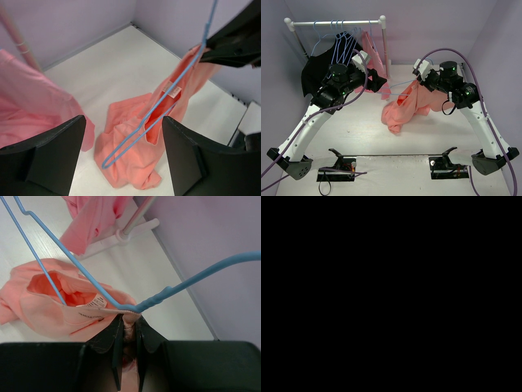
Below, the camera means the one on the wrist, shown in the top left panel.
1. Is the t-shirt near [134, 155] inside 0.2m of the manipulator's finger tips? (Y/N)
N
